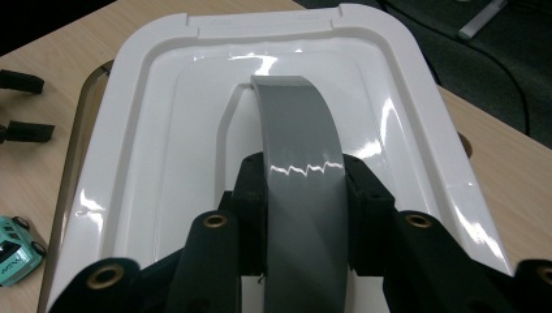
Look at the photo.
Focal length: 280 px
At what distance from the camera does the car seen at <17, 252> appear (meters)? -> The estimated depth of the car seen at <17, 252> from the camera is 0.257 meters.
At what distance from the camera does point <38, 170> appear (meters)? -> The estimated depth of point <38, 170> from the camera is 0.320 meters.
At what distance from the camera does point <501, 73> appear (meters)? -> The estimated depth of point <501, 73> from the camera is 1.330 meters.
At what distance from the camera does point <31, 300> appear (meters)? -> The estimated depth of point <31, 300> from the camera is 0.258 meters.
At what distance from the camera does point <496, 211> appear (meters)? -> The estimated depth of point <496, 211> from the camera is 0.323 meters.
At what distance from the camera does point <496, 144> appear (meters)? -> The estimated depth of point <496, 144> from the camera is 0.370 meters.
